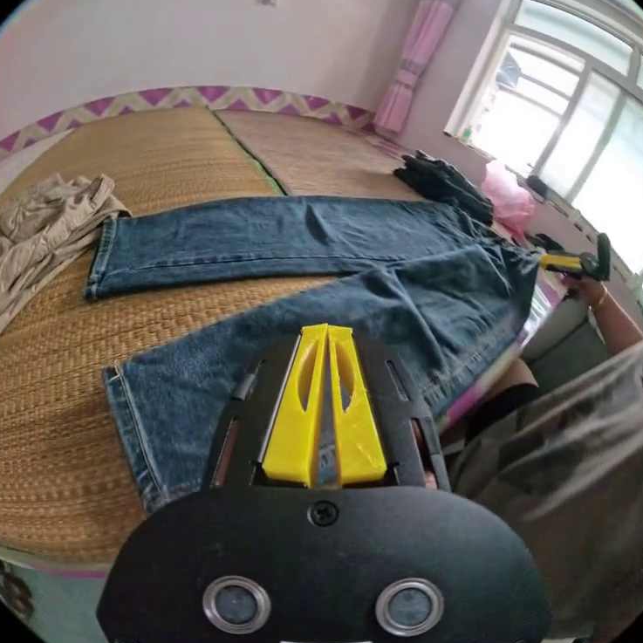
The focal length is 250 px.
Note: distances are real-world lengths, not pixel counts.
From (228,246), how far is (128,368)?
26.7 centimetres

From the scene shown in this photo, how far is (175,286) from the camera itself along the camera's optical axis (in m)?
0.331

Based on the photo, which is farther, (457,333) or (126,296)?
(457,333)

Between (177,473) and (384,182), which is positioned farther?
(384,182)

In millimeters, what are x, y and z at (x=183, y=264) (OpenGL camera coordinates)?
(-219, 90, -352)

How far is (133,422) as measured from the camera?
198 millimetres

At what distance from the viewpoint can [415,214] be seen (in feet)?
2.557

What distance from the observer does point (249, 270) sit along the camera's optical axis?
0.387 m

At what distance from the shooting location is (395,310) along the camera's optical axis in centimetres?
39.2

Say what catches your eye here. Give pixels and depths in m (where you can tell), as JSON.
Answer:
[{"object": "blue jeans", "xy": [293, 240], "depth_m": 0.481}, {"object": "woven bed mat", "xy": [39, 386]}]

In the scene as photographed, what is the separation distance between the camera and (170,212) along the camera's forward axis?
441mm

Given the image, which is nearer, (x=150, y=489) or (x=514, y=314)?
(x=150, y=489)

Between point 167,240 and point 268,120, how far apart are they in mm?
1852

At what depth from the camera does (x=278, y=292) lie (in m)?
0.385

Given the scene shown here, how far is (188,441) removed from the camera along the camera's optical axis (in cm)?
20.9

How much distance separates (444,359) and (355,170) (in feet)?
3.312

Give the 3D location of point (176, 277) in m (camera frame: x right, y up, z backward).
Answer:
(-0.219, 0.067, -0.334)

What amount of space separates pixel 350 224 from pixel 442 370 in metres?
0.415
